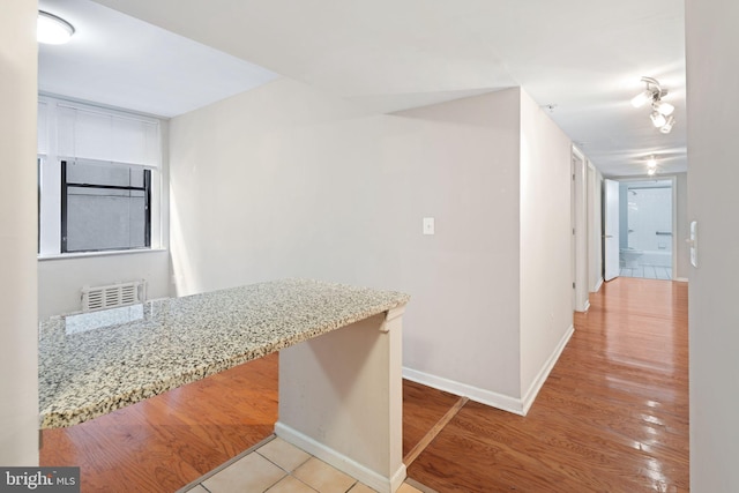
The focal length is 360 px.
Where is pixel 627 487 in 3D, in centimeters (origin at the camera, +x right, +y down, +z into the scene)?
(119, 111, 166)

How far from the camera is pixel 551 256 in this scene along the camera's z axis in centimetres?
310

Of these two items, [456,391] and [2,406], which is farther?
[456,391]

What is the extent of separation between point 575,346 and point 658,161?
3.83m

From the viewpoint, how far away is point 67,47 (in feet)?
9.07

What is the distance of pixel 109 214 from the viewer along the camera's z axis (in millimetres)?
4352

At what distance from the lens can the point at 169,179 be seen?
15.5ft

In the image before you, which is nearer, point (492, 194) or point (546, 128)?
point (492, 194)

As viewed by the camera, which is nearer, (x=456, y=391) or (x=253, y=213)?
(x=456, y=391)

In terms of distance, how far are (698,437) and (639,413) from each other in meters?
1.59

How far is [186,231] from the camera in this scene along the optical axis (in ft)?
14.9

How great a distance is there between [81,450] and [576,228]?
514cm

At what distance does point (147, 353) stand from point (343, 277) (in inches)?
86.9

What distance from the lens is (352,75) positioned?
214cm

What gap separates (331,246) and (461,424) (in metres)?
1.72

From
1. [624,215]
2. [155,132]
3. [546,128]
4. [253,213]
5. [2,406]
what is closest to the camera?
[2,406]

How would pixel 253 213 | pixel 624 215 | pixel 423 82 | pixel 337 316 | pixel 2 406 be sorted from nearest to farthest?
pixel 2 406 < pixel 337 316 < pixel 423 82 < pixel 253 213 < pixel 624 215

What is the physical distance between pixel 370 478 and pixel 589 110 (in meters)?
3.04

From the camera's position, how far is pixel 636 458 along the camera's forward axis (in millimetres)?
1859

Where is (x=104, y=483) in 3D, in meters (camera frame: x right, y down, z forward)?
(-1.25, 1.11, 1.70)

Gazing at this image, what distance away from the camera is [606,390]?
2.57 m

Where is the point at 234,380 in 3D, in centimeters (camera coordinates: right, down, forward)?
(-103, 103, 277)

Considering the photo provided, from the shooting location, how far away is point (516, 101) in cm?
230
